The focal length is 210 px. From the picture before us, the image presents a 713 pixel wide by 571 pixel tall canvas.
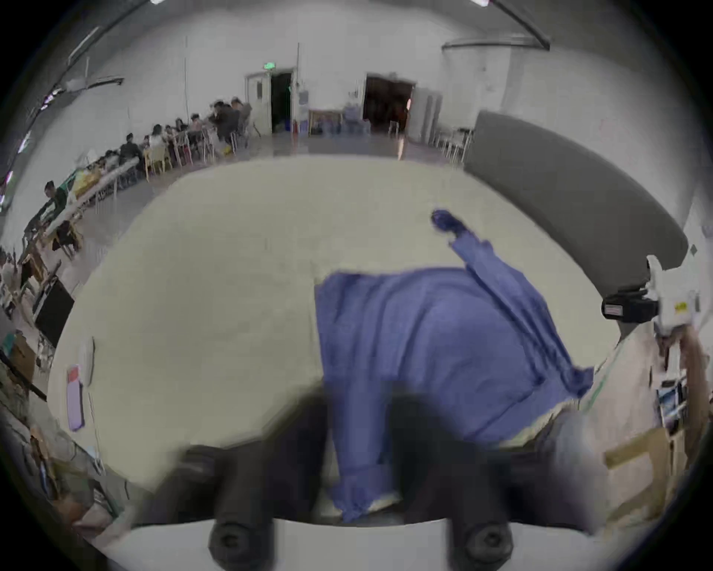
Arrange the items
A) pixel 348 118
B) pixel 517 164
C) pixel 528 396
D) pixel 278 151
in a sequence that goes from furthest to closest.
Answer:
pixel 348 118 → pixel 278 151 → pixel 517 164 → pixel 528 396

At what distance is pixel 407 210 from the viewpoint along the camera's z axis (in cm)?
66.4

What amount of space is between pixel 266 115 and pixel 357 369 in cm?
718.1

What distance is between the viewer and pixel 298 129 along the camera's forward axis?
4979 millimetres

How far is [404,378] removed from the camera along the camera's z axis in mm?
290

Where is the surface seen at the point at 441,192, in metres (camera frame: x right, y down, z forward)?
(0.380, -0.421, 0.844)

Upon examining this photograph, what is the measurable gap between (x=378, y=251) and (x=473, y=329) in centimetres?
27.2

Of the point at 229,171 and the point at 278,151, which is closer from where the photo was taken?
the point at 229,171

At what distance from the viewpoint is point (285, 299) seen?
0.373 m

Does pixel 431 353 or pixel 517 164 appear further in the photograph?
pixel 517 164

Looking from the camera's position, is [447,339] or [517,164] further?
[517,164]

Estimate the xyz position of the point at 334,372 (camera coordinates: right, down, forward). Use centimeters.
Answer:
(-3.3, 12.6, 29.1)

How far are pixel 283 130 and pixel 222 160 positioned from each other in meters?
3.343

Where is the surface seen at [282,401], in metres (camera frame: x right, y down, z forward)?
(-0.102, 0.159, 0.253)

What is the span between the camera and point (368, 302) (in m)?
0.383

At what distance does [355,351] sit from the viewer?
1.036 feet

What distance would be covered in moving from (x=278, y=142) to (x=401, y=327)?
5541mm

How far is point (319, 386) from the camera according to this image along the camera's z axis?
27.5 cm

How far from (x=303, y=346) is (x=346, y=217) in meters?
0.408

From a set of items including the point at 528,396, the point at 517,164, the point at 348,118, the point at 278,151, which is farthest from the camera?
the point at 348,118

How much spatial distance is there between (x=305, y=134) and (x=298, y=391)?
6669 mm

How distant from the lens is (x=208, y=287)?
1.220 ft

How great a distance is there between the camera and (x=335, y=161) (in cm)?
103.1
